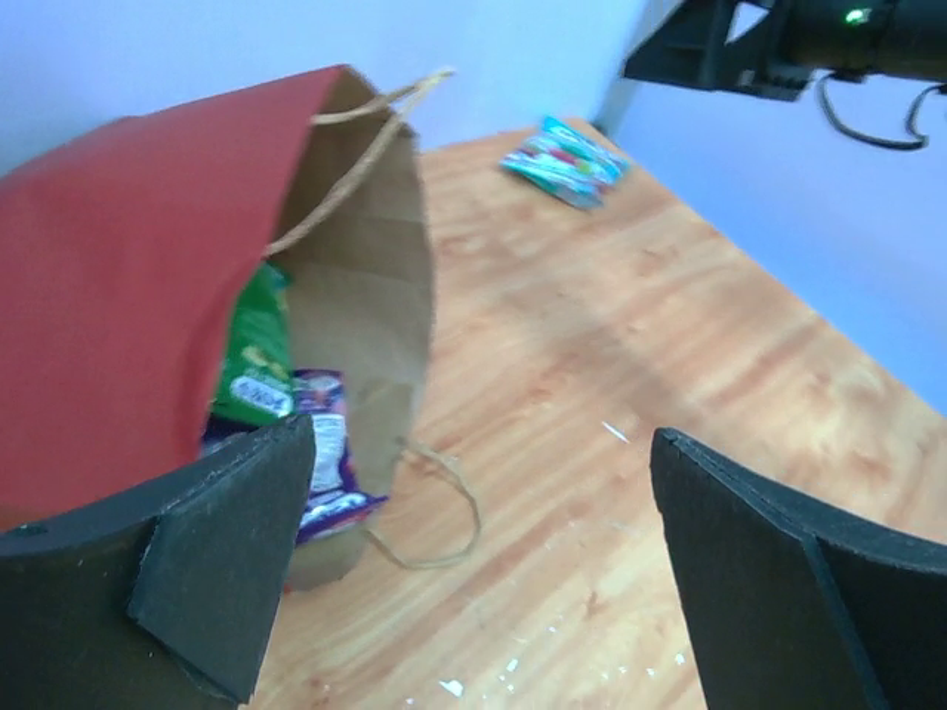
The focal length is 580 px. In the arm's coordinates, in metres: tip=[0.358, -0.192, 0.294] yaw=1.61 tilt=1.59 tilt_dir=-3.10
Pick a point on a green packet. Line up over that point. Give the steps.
Green packet: at (255, 391)
Spot straight below the gripper: (378, 675)
Offset right in the picture ≈ -0.110 m
Offset up in the picture ≈ 0.149 m
Picture right, in the arm's axes = (cos(yaw), sin(yaw)) = (cos(1.61), sin(1.61)) = (-0.039, 0.999)
Picture up, in the arm's axes = (-sin(yaw), cos(yaw)) = (-0.999, -0.039)
Move = offset right × picture right + offset up × picture up = -0.110 × (-0.039, 0.999) + 0.149 × (-0.999, -0.039) = (-0.145, -0.116) m
Target = tip + move = (0.358, -0.192) + (-0.145, -0.116) = (0.213, -0.308) m
Length of the move = √((-0.145)² + (-0.116)²) = 0.186 m
Lined up to begin with (within 0.02 m)? 0.186 ≥ 0.02, so no
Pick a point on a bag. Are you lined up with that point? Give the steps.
Bag: at (136, 228)
Spot straight below the gripper: (378, 675)
Offset right in the picture ≈ -0.149 m
Offset up in the picture ≈ 0.130 m
Picture right, in the arm's axes = (cos(yaw), sin(yaw)) = (cos(1.61), sin(1.61)) = (-0.039, 0.999)
Picture up, in the arm's axes = (-sin(yaw), cos(yaw)) = (-0.999, -0.039)
Move = offset right × picture right + offset up × picture up = -0.149 × (-0.039, 0.999) + 0.130 × (-0.999, -0.039) = (-0.124, -0.154) m
Target = tip + move = (0.358, -0.192) + (-0.124, -0.154) = (0.234, -0.346) m
Length of the move = √((-0.124)² + (-0.154)²) = 0.198 m
Lined up (within 0.02 m)? 0.198 ≥ 0.02, so no
